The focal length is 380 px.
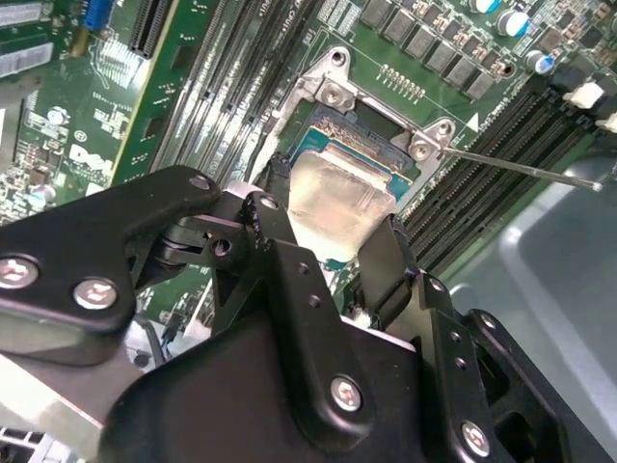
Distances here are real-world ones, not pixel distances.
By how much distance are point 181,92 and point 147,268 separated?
0.298ft

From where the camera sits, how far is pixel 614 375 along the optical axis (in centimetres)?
12.9

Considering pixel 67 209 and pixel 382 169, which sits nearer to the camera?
pixel 67 209

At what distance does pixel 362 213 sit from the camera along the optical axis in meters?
0.15

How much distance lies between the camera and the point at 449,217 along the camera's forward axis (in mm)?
191

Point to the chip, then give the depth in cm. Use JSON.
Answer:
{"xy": [337, 198], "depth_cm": 14.4}

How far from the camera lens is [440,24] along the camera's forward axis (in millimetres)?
144

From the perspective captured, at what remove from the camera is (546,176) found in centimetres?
12.0

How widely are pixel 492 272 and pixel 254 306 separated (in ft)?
0.48

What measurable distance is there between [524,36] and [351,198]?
0.09 m

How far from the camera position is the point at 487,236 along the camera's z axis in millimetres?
199

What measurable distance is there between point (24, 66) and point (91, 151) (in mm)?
63

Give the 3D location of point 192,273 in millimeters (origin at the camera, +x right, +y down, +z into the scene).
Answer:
(-65, 25, 218)

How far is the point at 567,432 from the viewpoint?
8.2 cm

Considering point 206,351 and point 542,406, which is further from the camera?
point 542,406

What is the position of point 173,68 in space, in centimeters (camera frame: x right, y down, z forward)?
(-4.8, -5.8, 13.6)

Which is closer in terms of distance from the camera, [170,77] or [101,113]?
[170,77]

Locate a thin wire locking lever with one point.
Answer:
[530, 169]

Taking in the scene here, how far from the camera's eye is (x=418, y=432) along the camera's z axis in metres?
0.07
